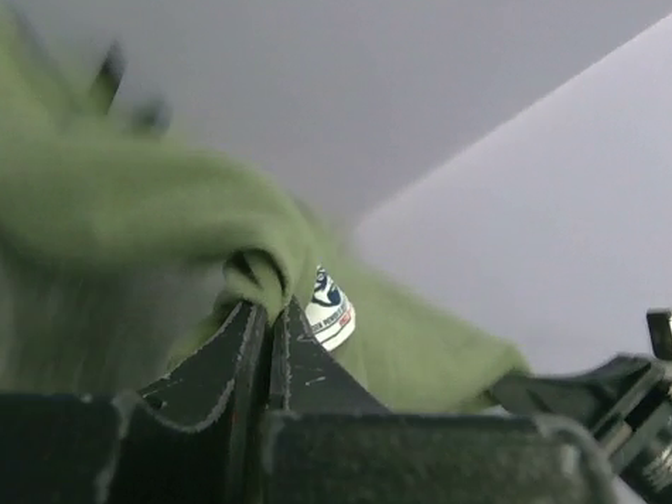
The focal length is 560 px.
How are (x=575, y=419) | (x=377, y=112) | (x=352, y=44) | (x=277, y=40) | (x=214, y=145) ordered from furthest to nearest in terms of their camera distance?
(x=377, y=112), (x=214, y=145), (x=352, y=44), (x=277, y=40), (x=575, y=419)

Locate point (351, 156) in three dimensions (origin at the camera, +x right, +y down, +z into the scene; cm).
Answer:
(2.4, -15.3, 88.8)

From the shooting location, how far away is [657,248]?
77.3cm

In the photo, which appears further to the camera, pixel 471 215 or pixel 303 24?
pixel 471 215

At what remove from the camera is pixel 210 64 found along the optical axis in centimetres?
61.7

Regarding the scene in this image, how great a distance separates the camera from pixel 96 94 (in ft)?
1.884

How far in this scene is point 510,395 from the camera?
433 mm

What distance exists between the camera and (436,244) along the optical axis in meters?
0.970

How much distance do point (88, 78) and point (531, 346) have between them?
70.6 cm

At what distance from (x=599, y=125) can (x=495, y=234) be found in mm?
219

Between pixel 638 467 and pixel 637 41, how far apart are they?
0.656 m

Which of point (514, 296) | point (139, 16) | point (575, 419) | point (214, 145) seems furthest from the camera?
point (514, 296)

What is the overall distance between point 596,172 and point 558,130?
90mm

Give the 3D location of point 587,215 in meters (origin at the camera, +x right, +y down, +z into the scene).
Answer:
(0.367, -0.053, 0.832)

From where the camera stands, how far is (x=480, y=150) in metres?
0.945

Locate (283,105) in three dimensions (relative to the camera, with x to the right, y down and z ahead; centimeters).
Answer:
(-7.0, -19.3, 72.3)

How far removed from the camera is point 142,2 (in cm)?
51.5

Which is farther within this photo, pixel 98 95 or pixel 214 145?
pixel 214 145

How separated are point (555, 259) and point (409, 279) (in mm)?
247

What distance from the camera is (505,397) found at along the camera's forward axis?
1.421 feet

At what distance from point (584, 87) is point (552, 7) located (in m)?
0.186

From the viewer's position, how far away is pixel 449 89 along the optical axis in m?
0.809
